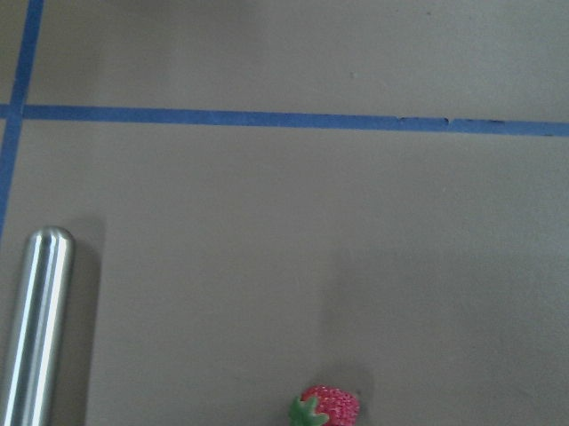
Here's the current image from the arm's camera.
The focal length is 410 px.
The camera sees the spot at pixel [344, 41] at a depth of 267mm.
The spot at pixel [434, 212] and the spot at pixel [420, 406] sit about 107mm from each other.
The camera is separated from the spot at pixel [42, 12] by 263mm.
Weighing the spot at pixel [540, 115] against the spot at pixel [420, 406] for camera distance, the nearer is the spot at pixel [420, 406].
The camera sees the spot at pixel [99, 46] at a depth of 259mm.
